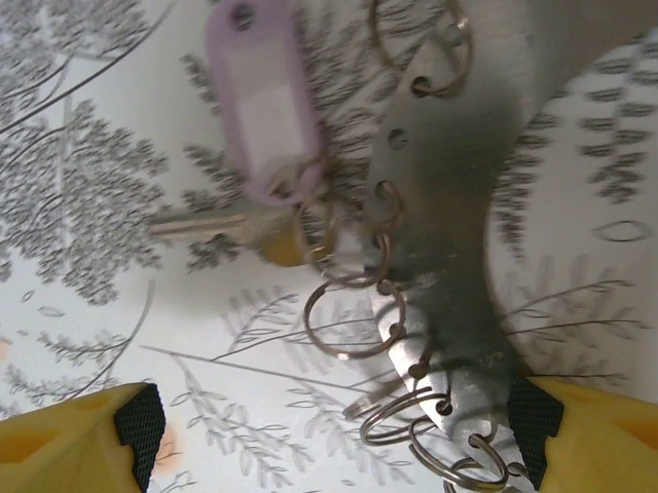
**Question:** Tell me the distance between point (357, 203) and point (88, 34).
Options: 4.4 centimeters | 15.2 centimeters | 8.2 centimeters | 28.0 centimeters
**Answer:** 8.2 centimeters

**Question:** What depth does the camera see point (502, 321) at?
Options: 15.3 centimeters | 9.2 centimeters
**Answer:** 9.2 centimeters

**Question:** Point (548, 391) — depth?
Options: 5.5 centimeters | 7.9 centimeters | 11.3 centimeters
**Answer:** 7.9 centimeters

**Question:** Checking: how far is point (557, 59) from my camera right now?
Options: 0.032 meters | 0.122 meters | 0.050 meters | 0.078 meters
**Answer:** 0.078 meters

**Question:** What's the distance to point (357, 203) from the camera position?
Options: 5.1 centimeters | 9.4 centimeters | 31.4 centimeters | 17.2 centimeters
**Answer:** 9.4 centimeters

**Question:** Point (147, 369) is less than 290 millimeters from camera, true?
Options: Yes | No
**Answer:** Yes

